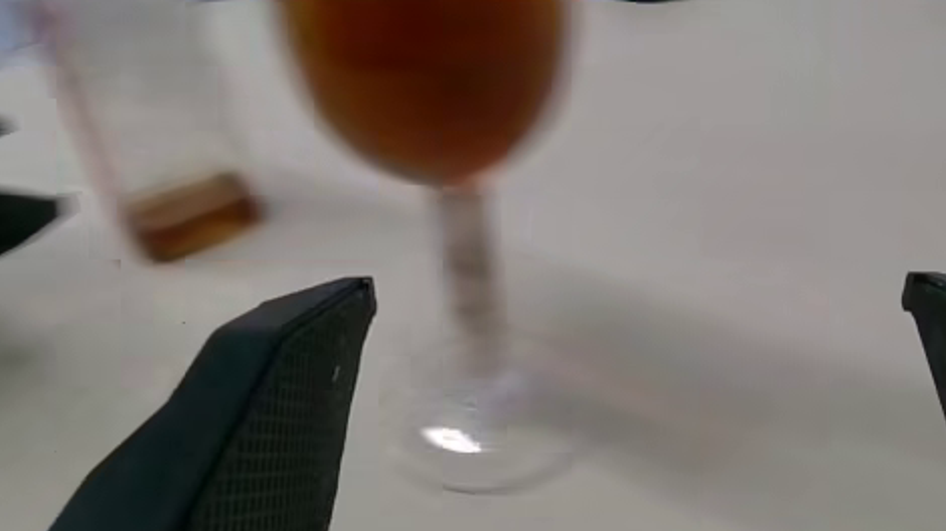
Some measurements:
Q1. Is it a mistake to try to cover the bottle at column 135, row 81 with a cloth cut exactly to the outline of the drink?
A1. yes

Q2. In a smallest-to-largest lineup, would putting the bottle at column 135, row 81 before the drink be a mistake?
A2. yes

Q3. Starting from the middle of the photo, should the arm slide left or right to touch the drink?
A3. left

